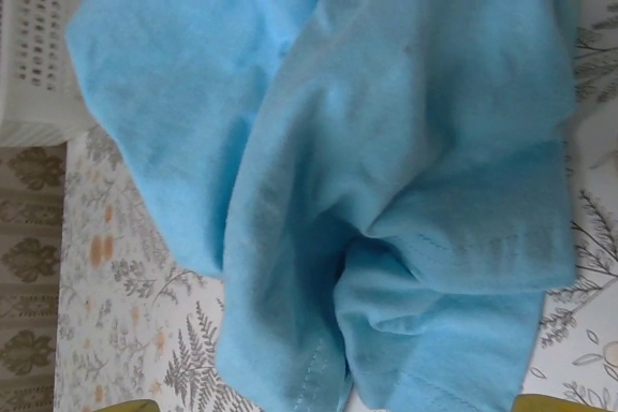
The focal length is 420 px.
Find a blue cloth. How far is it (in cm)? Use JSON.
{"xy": [351, 158], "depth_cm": 13.4}
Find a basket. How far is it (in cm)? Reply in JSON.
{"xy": [33, 101], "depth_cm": 41.0}
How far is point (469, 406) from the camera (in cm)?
17.2
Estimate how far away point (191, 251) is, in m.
0.190
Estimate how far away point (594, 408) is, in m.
0.081
